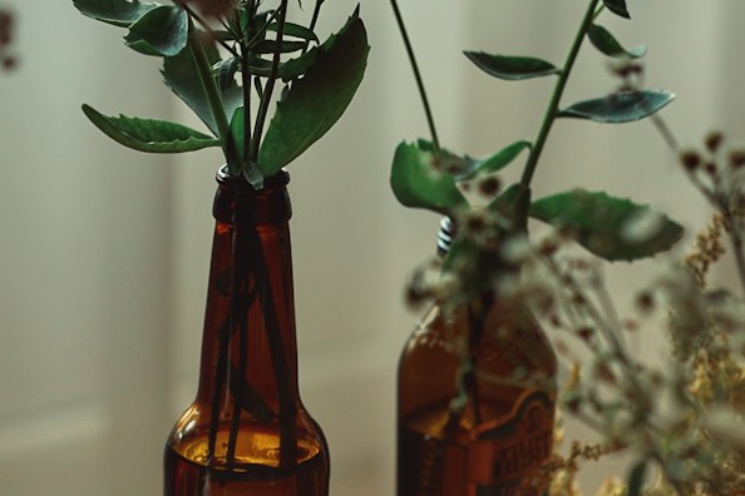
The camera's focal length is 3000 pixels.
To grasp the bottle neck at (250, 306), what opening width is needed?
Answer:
1.3 inches
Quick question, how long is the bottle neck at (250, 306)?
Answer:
3.6 inches
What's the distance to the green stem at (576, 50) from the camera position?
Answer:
45.6 inches
